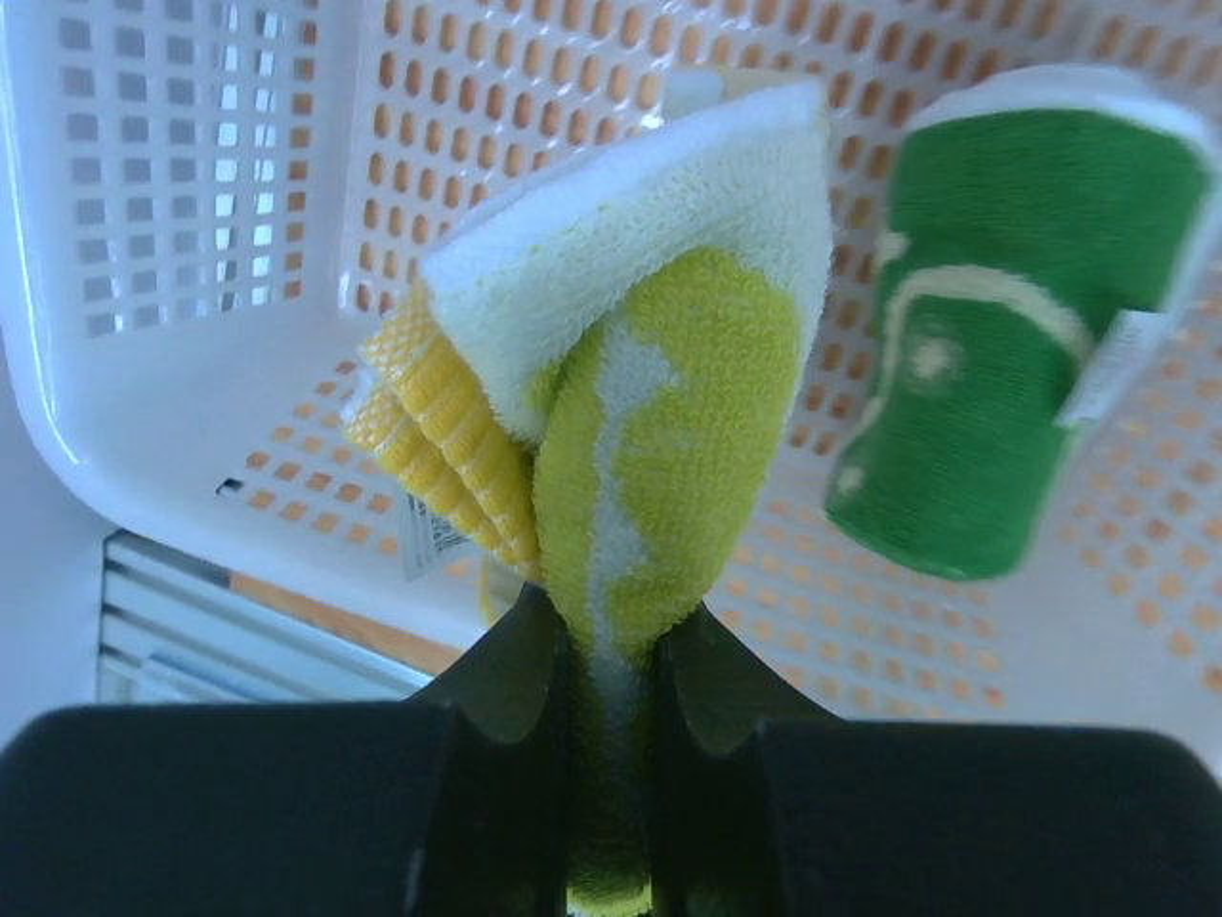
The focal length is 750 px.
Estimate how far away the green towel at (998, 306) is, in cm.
18.8
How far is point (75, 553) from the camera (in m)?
0.35
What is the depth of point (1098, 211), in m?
0.18
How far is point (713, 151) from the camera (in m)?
0.07
